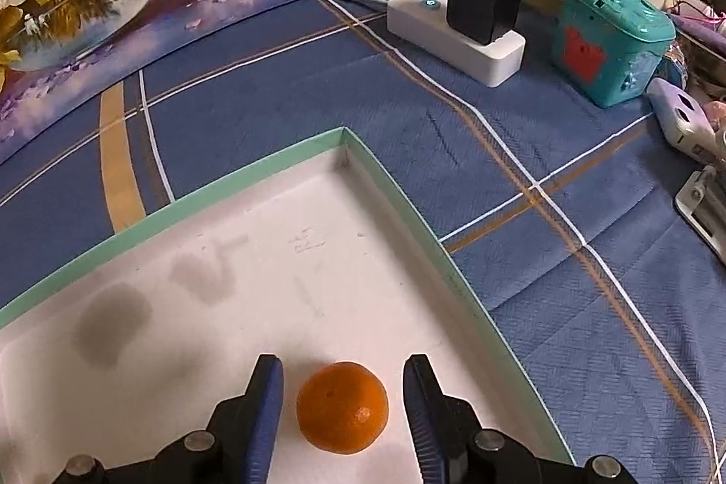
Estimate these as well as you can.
the teal box at (611, 36) or the power strip at (419, 10) farther away	the power strip
direct distance the orange at (343, 405)–the teal box at (611, 36)	290 mm
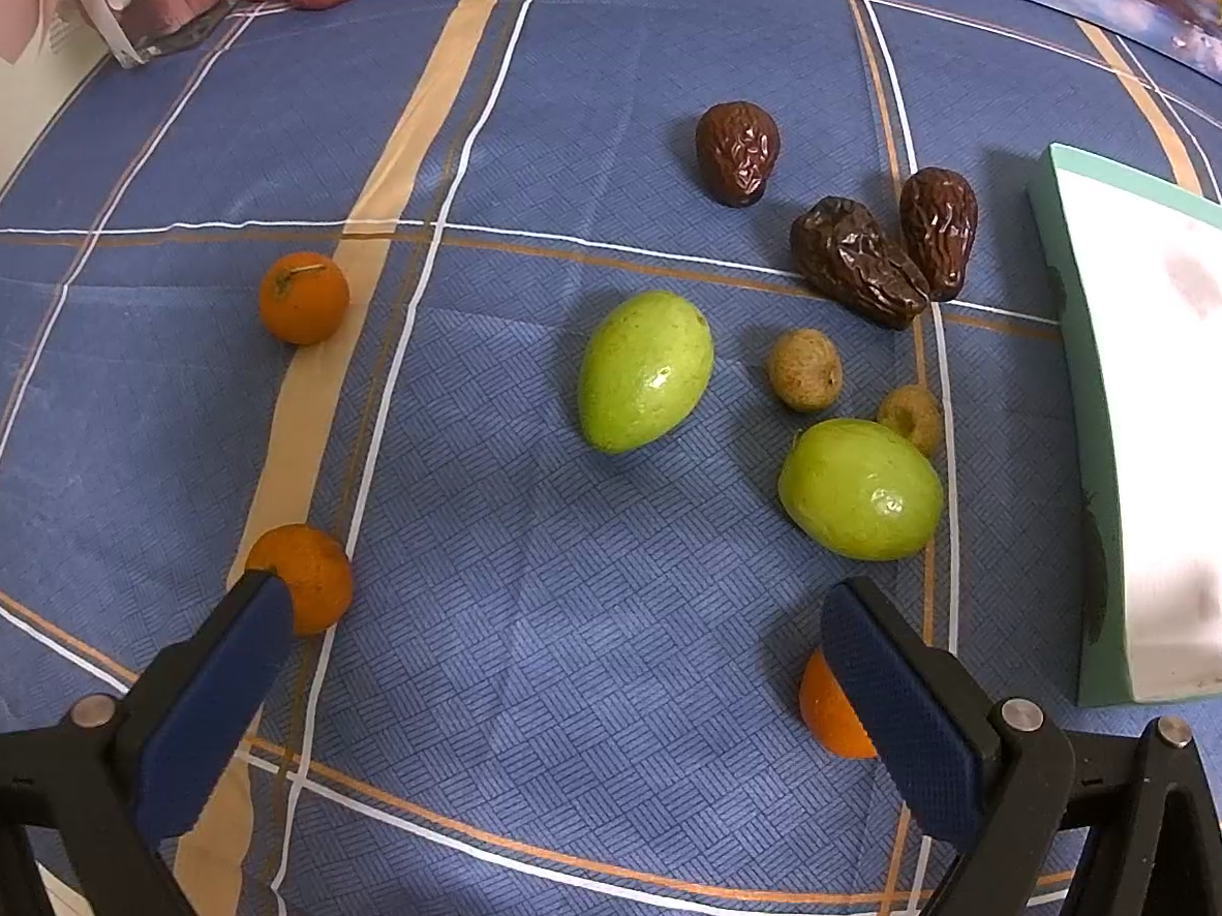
direct distance the green mango at (646, 364)–the small orange at (302, 555)	117 mm
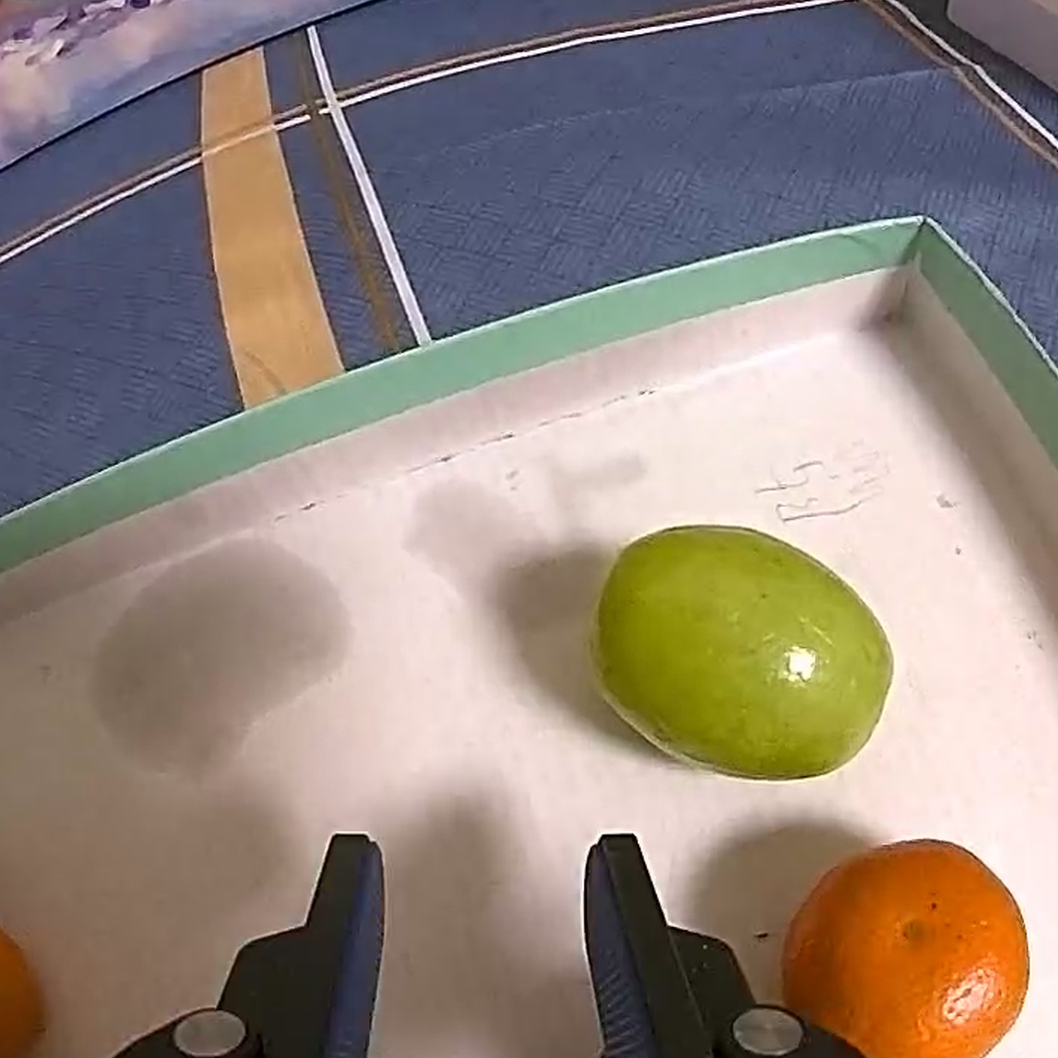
direct distance the green fruit at (738, 648)–the white tray at (315, 616)	91 mm
